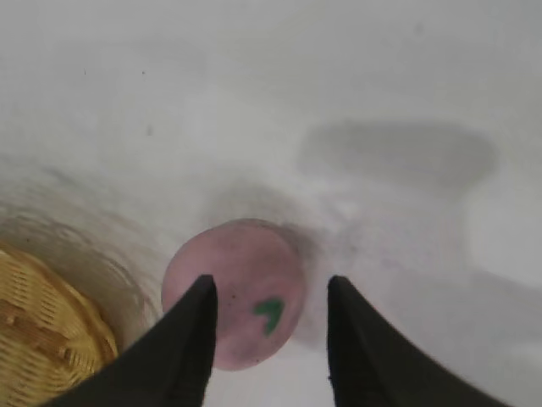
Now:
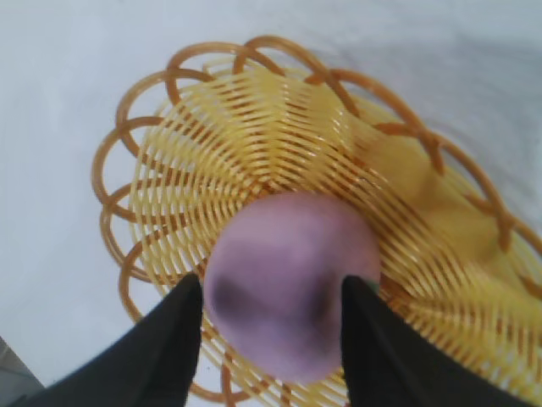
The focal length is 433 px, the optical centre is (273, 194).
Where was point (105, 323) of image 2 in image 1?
out of view
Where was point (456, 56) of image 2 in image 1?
[59, 190]
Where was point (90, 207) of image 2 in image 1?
out of view
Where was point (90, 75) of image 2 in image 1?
out of view
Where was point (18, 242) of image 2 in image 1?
out of view
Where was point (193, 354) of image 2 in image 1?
on the gripper
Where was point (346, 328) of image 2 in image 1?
on the gripper
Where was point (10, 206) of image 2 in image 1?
out of view
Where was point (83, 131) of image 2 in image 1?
out of view
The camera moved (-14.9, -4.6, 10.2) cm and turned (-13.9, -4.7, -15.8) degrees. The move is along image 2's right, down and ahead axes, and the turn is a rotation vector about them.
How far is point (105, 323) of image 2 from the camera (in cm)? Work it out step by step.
In image 1: out of view, so can't triangulate
Depth by eye ≈ 22.3 cm
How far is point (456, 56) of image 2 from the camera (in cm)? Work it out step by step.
In image 1: (59, 190)
Lens distortion: small
With the camera's turn undone = (59, 190) rotated by (13.9, 4.7, 15.8) degrees = (116, 31)
Parallax in x = 116 - 456 = -340 px
Pixels from centre = 116 - 273 = -157 px
Depth = (focal length * move right - pixels from centre * move ahead) / parallax = (433 * (-14.9) - (-157) * 10.2) / (-340) = (-6451.7 - (-1601.4)) / (-340) = -4850.3 / (-340) = 14.3 cm
